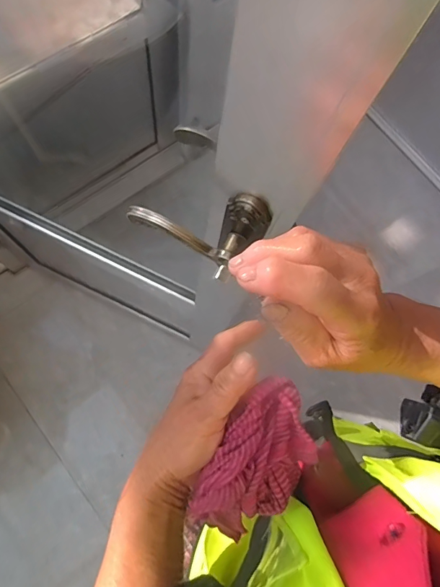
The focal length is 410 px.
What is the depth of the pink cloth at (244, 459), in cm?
28.0
